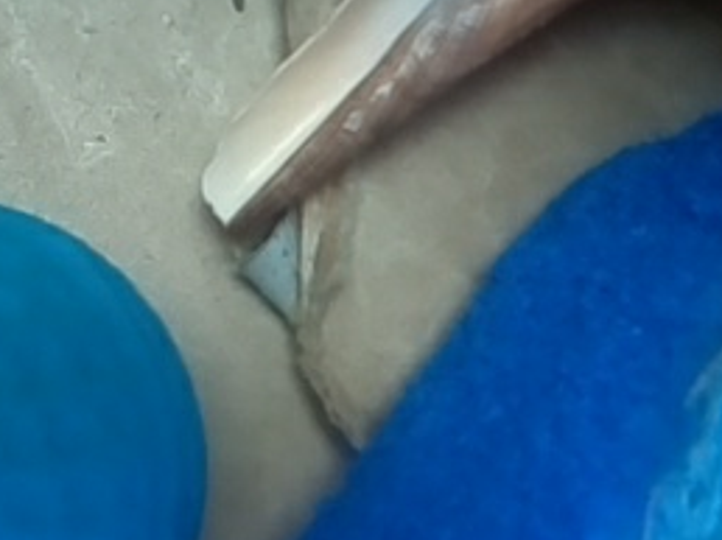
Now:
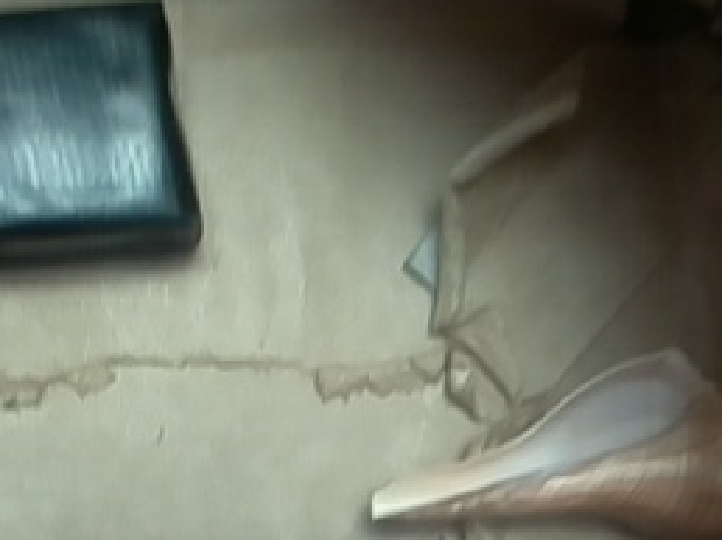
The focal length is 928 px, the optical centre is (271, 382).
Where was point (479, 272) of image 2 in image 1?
out of view
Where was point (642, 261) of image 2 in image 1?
out of view
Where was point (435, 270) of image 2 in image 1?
out of view
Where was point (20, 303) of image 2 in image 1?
out of view
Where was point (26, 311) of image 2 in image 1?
out of view
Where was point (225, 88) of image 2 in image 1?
out of view
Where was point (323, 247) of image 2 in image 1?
out of view
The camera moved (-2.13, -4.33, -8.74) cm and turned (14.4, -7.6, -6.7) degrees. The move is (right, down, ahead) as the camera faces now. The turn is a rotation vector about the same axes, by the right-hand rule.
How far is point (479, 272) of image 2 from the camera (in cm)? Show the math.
In image 1: out of view, so can't triangulate
Depth by eye ≈ 19.1 cm
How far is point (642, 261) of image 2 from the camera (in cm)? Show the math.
In image 1: out of view, so can't triangulate
Depth by eye ≈ 19.3 cm
